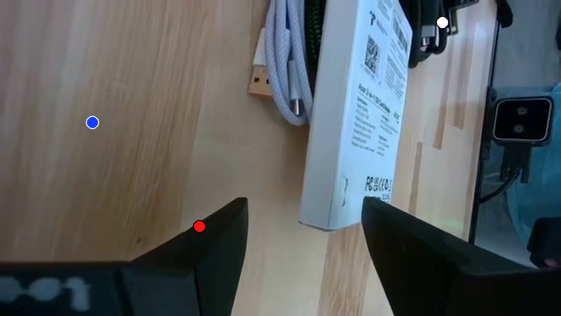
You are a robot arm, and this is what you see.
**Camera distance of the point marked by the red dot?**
7.9 cm from the camera.

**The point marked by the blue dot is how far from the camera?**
Looks like 8.9 cm.

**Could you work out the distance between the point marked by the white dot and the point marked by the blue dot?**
I'd say 19.9 cm.

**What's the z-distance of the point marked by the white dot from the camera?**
Looks like 17.8 cm.

